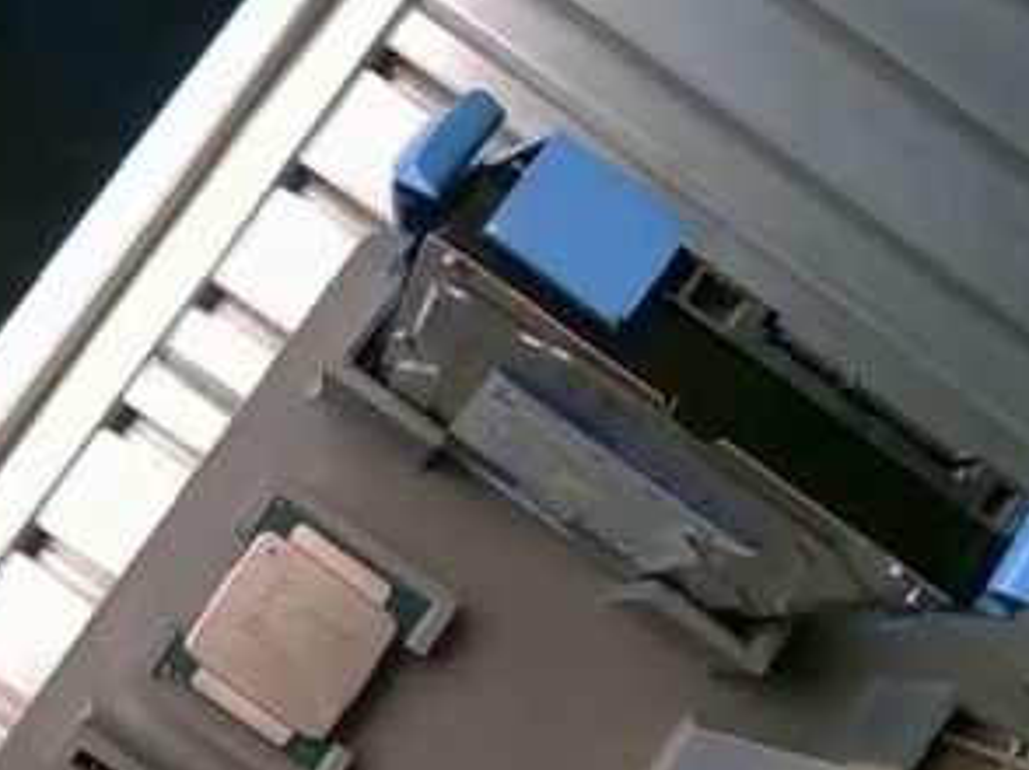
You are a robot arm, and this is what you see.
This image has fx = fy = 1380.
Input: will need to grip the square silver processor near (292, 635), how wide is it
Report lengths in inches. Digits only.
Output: 2
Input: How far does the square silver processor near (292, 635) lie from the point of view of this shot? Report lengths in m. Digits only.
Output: 0.35
